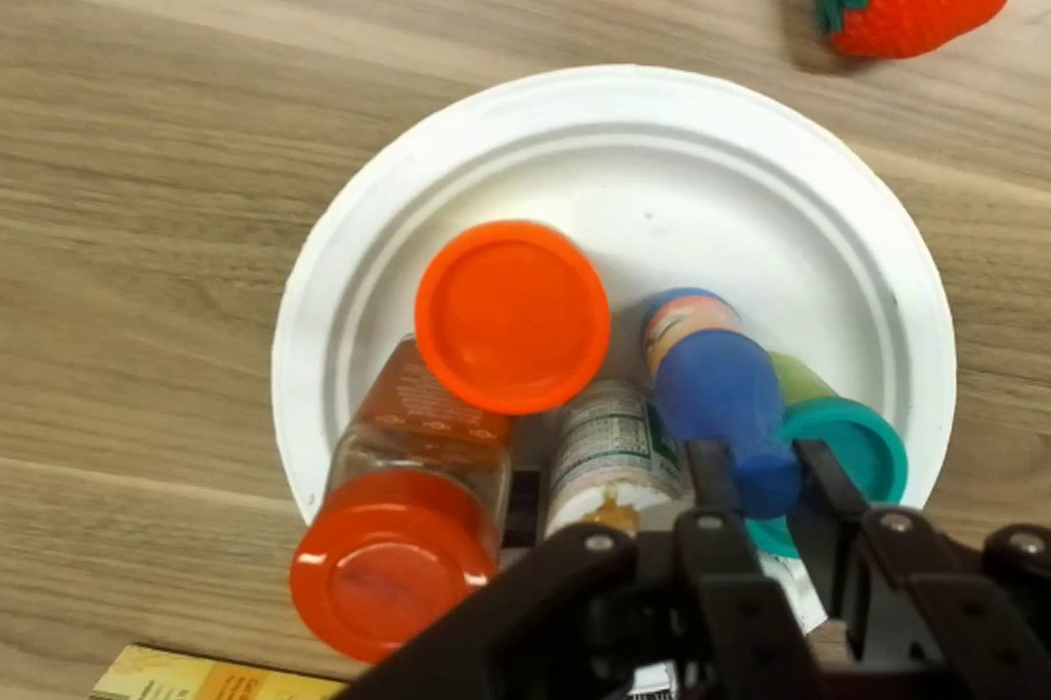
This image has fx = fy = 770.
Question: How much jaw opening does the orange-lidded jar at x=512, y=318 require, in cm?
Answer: 5.0cm.

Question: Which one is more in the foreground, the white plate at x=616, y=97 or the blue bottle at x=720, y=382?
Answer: The blue bottle.

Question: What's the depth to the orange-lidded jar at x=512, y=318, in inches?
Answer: 7.9in.

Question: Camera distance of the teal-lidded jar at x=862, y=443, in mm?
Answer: 199mm.

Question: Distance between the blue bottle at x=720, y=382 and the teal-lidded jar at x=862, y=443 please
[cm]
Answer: 4.4cm.

